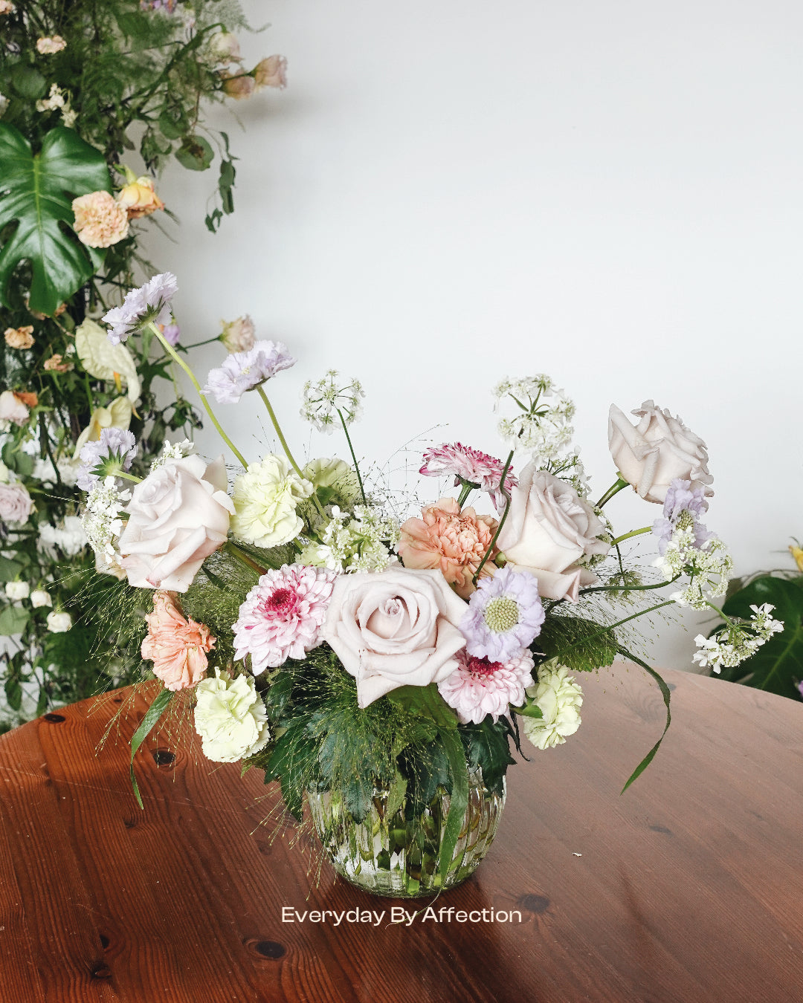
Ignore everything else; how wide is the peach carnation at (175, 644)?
6.2 cm.
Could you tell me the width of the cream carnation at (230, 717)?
4.5 cm.
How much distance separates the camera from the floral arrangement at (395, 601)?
85.9 cm.
